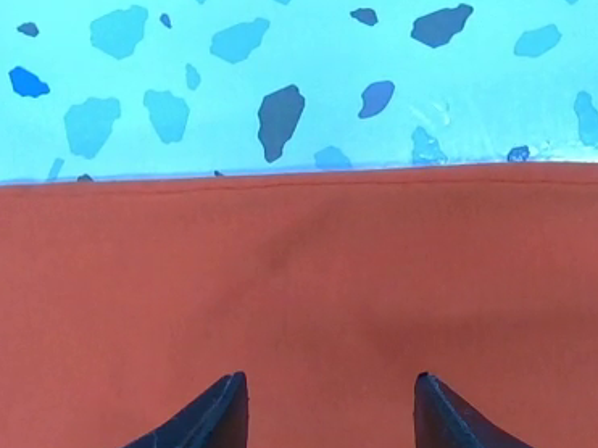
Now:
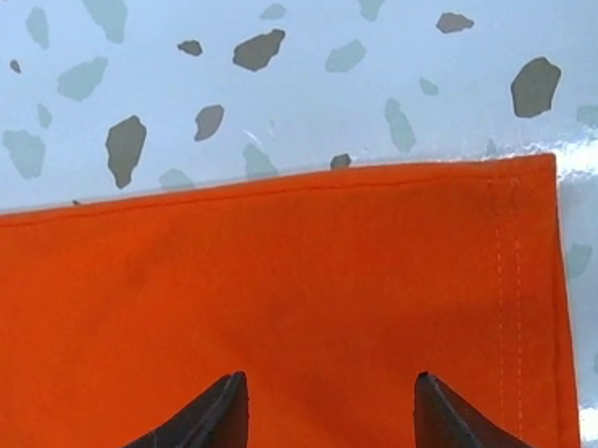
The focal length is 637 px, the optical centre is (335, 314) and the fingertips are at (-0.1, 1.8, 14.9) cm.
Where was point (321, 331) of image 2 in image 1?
[478, 332]
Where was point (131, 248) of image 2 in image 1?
[275, 227]
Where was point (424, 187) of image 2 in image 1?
out of view
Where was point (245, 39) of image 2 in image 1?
[427, 12]
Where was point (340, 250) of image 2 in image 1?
[511, 249]
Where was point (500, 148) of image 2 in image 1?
out of view
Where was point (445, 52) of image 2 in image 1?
out of view
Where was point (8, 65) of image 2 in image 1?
[158, 18]
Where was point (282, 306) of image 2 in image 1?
[438, 303]
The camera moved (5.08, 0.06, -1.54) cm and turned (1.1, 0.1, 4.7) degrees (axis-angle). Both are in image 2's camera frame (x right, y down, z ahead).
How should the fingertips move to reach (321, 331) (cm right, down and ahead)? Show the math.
In image 1: (478, 332)
Lens distortion: small
Corrected for the turn = (478, 332) rotated by (-1.1, -0.1, -4.7) degrees = (478, 332)
Parallax in x = 478 - 321 = 157 px
Pixels from centre = 478 - 335 = 143 px
Depth = (focal length * move right - pixels from centre * move ahead) / parallax = (637 * 5.08 - 143 * (-1.54)) / 157 = (3235.96 - (-220.22)) / 157 = 3456.18 / 157 = 22.0 cm
Right of the camera = (x - centre x) * depth / focal length = (321 - 335) * 22.0 / 637 = -0.5 cm
Down from the camera = (y - centre y) * depth / focal length = (331 - 314) * 22.0 / 637 = 0.6 cm
From the fingertips = (right, down, depth) - fingertips = (-0.5, 0.6, 22.0) - (-0.1, 1.8, 14.9) = (-0.4, -1.2, 7.1) cm
Between the fingers? no
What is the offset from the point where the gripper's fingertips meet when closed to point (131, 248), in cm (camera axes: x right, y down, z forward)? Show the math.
In image 1: (275, 227)
Lens distortion: small
Corrected for the turn = (275, 227) rotated by (-1.1, -0.1, -4.7) degrees = (268, 245)
Parallax in x = 268 - 131 = 137 px
Pixels from centre = 268 - 335 = -67 px
Depth = (focal length * move right - pixels from centre * move ahead) / parallax = (637 * 5.08 - (-67) * (-1.54)) / 137 = (3235.96 - 103.18) / 137 = 3132.78 / 137 = 22.9 cm
Right of the camera = (x - centre x) * depth / focal length = (131 - 335) * 22.9 / 637 = -7.3 cm
Down from the camera = (y - centre y) * depth / focal length = (248 - 314) * 22.9 / 637 = -2.4 cm
From the fingertips = (right, down, depth) - fingertips = (-7.3, -2.4, 22.9) - (-0.1, 1.8, 14.9) = (-7.2, -4.2, 8.0) cm
Between the fingers? no
